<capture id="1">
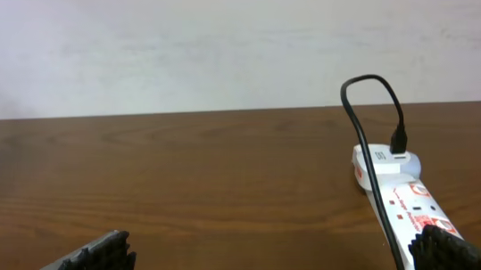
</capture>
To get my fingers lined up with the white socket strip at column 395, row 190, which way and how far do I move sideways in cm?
14.5 centimeters to the right
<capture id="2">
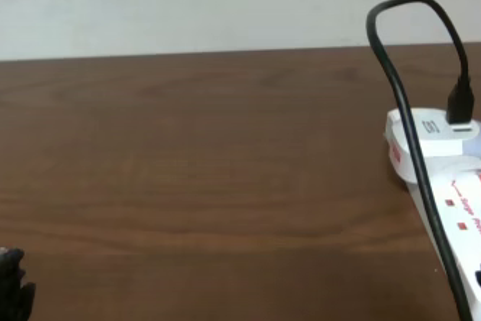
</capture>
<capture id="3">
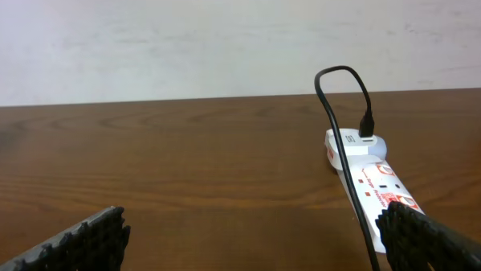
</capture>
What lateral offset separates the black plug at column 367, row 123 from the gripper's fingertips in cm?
15.1 centimeters to the right
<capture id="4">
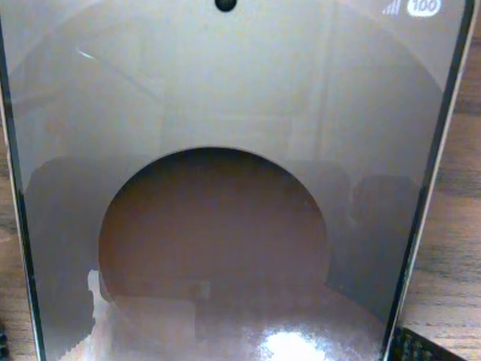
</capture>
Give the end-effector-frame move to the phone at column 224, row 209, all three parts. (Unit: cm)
0.6 centimeters to the right, 3.8 centimeters up, 0.0 centimeters back
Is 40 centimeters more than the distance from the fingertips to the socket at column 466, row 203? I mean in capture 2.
yes
